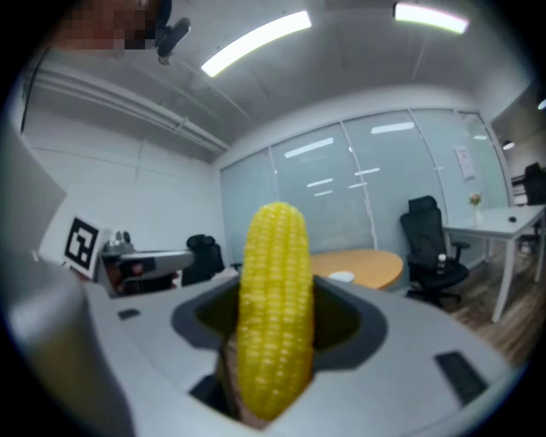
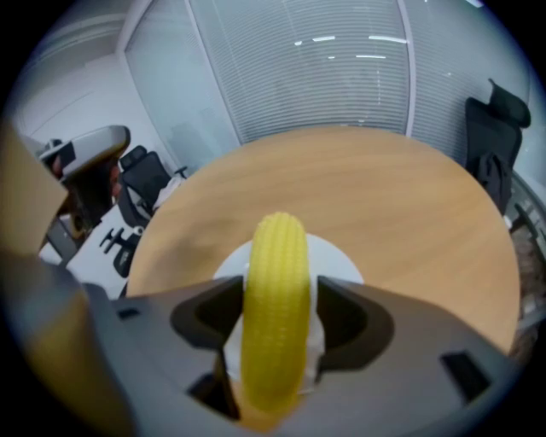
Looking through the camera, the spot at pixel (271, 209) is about 0.2 meters away.
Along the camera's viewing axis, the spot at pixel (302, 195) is 0.2 meters out.
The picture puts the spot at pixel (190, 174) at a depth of 1.4 meters.
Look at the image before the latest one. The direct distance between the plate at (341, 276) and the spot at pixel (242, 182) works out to 1.9 meters.
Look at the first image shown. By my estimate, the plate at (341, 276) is 0.7 meters from the camera.
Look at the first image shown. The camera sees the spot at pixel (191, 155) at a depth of 2.0 meters.
